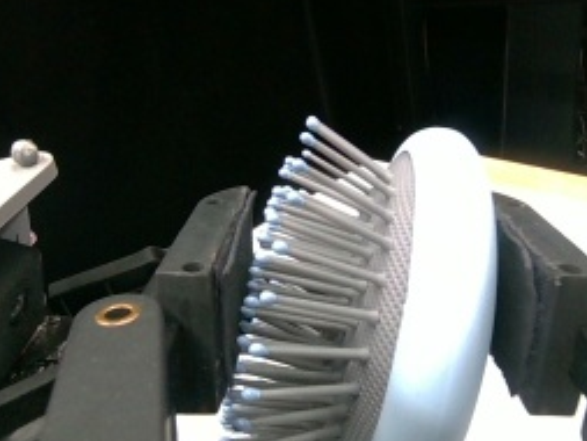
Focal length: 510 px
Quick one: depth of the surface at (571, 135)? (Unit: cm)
It's 152.8 cm away.
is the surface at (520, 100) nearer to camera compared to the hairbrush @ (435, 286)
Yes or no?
no
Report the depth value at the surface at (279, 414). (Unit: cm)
Roughly 8.5 cm from the viewpoint.
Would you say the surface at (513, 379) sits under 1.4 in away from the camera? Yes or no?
no
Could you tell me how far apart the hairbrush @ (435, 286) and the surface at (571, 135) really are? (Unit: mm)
Straight line: 1703 mm.
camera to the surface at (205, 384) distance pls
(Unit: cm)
8.0 cm from the camera.
